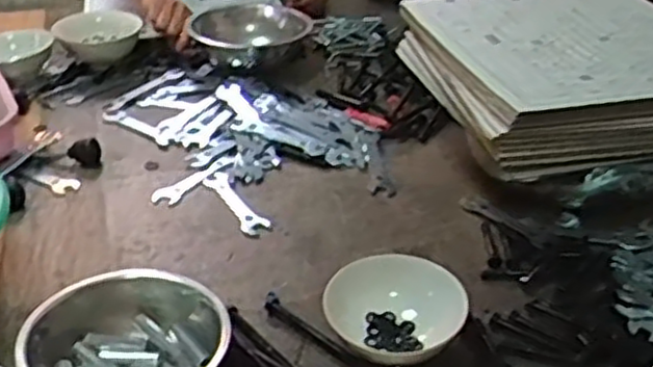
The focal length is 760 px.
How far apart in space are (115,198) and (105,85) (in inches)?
14.53

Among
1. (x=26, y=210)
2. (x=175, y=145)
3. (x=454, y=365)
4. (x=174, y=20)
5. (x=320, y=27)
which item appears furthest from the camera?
(x=320, y=27)

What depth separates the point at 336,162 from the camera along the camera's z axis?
42.72 inches

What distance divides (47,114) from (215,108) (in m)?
0.258

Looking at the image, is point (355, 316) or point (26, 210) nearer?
point (355, 316)

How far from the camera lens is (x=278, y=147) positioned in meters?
1.112

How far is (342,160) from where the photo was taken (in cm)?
108.8

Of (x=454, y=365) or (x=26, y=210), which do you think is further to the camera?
(x=26, y=210)

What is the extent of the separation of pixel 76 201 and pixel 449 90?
1.635ft

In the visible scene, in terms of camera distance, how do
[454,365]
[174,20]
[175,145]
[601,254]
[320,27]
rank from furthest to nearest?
[320,27] → [174,20] → [175,145] → [601,254] → [454,365]

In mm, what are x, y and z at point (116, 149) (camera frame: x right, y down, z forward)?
(-300, -49, 1110)

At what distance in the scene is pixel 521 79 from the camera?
87.9cm

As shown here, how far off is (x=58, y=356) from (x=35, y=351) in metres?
0.020

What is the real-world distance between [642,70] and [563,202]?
0.609ft

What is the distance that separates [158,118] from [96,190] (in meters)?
0.232

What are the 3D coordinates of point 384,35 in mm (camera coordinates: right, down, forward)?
(112, -285, 1477)

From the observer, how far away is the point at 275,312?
2.639ft

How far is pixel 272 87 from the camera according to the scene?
1.273m

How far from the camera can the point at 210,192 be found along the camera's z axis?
1019 mm

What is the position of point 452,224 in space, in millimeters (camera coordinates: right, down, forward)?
(160, 51, 960)

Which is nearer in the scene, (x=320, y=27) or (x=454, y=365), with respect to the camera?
(x=454, y=365)

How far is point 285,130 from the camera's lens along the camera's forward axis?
1141 millimetres

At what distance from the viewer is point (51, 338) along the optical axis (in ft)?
2.360
